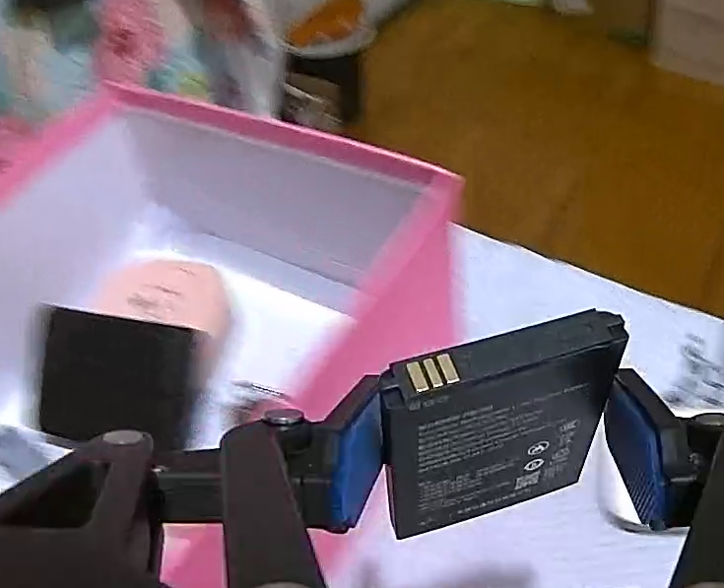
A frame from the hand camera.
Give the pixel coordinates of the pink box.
398,319

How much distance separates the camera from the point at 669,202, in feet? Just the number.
4.9

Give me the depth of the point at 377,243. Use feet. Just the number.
1.1

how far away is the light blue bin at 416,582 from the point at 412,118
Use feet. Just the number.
Not visible

